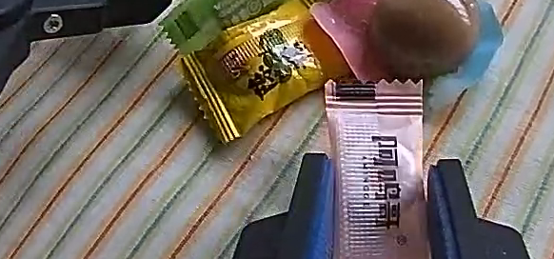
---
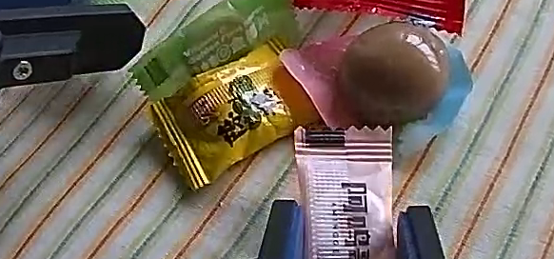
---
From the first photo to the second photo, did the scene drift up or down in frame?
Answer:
down
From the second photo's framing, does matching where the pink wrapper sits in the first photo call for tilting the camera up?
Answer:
no
